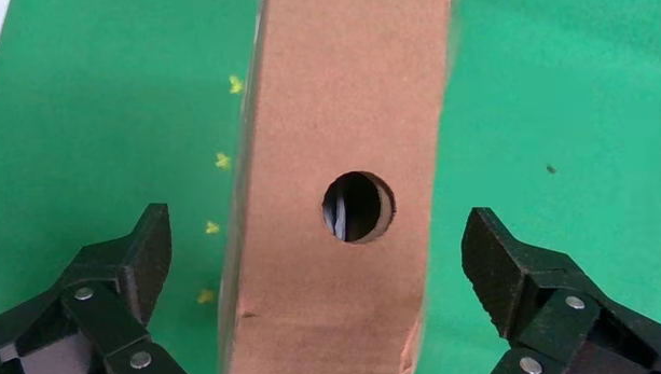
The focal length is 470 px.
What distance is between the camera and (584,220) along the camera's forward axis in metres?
0.411

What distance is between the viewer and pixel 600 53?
1.380 ft

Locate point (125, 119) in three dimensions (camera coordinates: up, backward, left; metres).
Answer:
(0.054, -0.364, 0.164)

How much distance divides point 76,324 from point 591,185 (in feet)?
1.382

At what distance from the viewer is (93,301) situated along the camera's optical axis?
0.315 ft

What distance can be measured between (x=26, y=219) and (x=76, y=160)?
6.1cm

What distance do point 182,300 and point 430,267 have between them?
0.202m

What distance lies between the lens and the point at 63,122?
1.172ft

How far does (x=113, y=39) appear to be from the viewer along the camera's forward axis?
36.6cm

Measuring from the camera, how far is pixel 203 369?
14.23 inches

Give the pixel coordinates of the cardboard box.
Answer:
[343,102]

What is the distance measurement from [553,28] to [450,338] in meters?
0.276

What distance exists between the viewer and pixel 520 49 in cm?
41.1

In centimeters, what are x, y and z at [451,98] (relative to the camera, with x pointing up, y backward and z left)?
(7.3, -40.1, -9.9)

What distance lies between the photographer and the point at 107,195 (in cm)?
35.9
